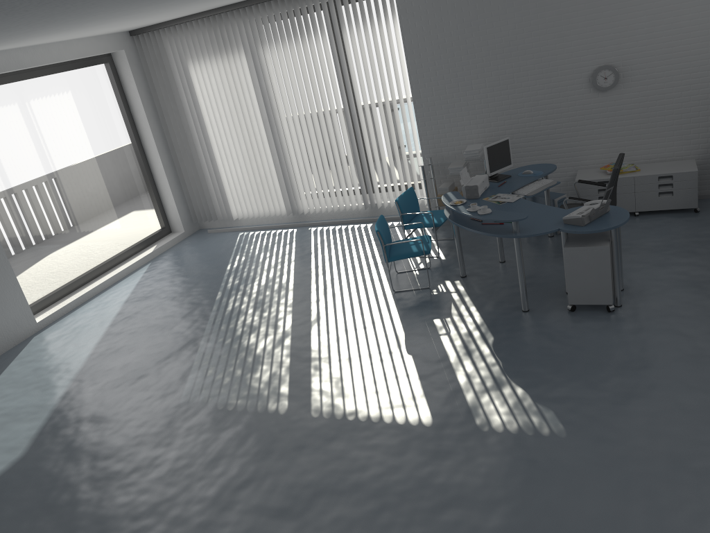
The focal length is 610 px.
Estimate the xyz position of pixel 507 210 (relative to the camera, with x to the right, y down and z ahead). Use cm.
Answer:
(143, -52, 577)

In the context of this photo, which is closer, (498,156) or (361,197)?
(498,156)

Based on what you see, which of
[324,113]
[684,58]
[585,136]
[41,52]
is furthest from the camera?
[324,113]

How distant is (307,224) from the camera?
922cm

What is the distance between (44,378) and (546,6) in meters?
6.68

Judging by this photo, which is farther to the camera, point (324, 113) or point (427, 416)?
point (324, 113)

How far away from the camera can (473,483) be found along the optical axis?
12.2 ft

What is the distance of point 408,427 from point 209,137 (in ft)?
21.0

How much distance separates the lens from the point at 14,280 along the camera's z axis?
7307mm

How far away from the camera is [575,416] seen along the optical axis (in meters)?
4.08

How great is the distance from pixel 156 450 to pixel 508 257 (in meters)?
4.02

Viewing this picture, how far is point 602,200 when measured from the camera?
495 centimetres

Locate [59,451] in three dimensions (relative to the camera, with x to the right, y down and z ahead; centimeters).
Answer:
(-240, 150, 499)

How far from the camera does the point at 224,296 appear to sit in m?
7.33

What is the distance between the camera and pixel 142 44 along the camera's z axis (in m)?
9.07

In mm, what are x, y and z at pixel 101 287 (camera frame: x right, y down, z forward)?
(-3487, 291, 8461)

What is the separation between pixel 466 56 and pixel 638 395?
471 centimetres

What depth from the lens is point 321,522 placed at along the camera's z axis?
3.68 metres

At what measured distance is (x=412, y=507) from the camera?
364cm

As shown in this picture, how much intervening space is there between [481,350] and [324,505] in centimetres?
192

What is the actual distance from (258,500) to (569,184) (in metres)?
5.44

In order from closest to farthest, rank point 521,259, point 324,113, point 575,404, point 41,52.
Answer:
point 575,404
point 521,259
point 41,52
point 324,113

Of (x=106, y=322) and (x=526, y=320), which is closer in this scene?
(x=526, y=320)
